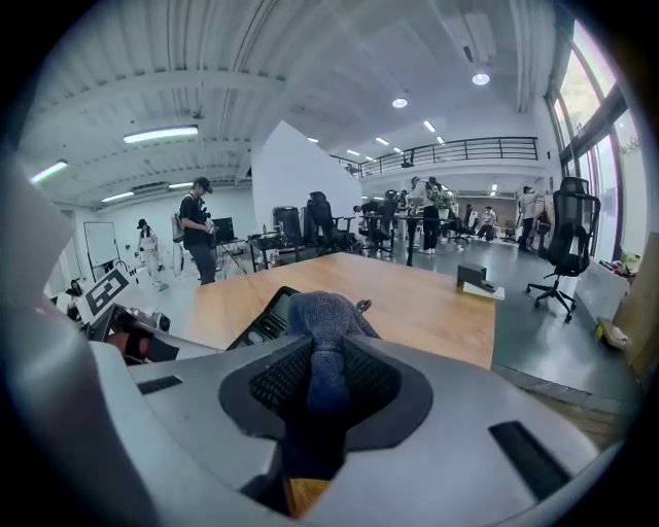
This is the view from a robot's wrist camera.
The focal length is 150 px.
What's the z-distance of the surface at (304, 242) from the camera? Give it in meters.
3.74
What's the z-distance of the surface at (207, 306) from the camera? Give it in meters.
0.50
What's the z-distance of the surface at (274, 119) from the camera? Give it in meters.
1.91
